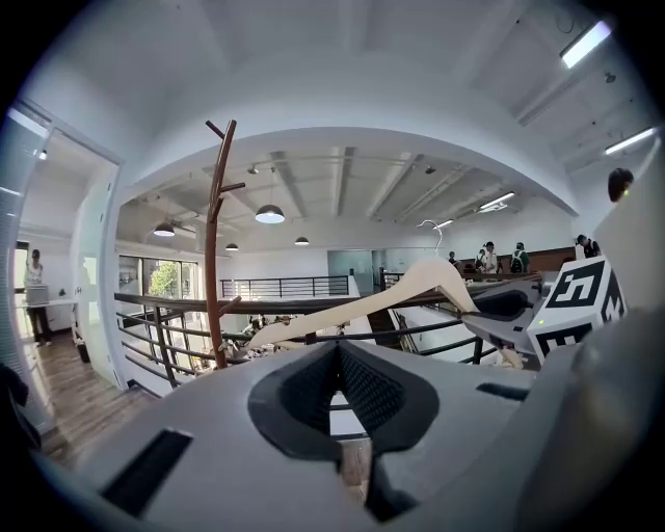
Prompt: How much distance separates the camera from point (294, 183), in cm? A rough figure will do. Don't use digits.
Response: Four hundred two centimetres.

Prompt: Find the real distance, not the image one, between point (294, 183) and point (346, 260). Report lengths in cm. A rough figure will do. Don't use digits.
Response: Three hundred eighty-five centimetres.

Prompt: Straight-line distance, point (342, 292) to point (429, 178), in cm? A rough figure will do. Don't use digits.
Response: Five hundred twelve centimetres.

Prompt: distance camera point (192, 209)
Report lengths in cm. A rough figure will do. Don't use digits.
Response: Three hundred sixty-eight centimetres.

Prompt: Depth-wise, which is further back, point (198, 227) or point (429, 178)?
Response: Point (198, 227).

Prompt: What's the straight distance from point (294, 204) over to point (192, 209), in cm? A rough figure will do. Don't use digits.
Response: Three hundred twenty-seven centimetres.

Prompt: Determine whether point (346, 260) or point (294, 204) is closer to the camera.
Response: Point (294, 204).

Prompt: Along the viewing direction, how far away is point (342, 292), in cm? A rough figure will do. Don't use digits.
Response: Six hundred fifty-five centimetres.

